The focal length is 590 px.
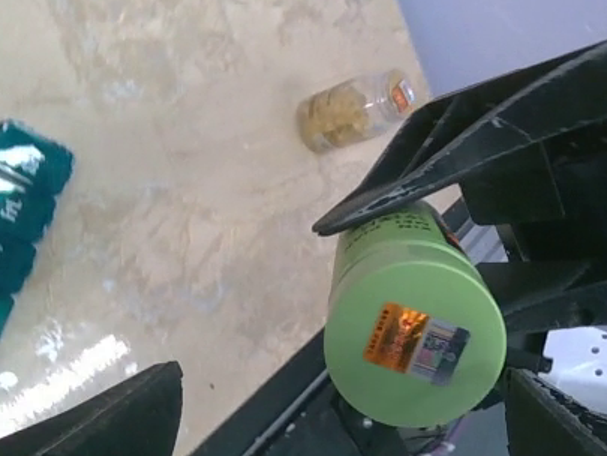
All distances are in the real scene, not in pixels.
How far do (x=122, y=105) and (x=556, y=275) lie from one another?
0.979 ft

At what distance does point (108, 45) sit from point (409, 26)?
0.39 meters

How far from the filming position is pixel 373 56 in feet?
1.99

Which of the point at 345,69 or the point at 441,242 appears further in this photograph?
the point at 345,69

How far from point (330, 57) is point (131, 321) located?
313 millimetres

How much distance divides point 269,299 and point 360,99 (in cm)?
17.2

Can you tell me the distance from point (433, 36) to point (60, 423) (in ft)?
2.23

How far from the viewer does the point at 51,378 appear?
1.108 ft

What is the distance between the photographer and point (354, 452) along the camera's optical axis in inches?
19.02

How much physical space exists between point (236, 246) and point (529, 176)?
0.26m

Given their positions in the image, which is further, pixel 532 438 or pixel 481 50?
pixel 481 50

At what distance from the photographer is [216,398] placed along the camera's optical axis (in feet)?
1.34

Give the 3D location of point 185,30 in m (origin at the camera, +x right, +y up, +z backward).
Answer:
(-0.084, 0.141, -0.447)

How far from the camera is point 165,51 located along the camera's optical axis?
1.417 feet

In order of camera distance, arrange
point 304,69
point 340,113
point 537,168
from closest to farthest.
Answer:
point 537,168, point 340,113, point 304,69

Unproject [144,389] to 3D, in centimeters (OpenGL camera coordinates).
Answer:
(-3.3, -3.4, -12.4)

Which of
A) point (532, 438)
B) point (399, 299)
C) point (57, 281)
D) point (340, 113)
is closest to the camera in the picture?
point (532, 438)

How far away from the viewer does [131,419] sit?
0.12m

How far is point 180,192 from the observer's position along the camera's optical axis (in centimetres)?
42.0

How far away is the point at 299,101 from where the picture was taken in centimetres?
51.9

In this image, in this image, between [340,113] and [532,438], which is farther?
[340,113]

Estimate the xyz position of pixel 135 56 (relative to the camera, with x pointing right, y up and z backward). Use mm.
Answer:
(-110, 113, -414)

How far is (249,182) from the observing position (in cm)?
46.4
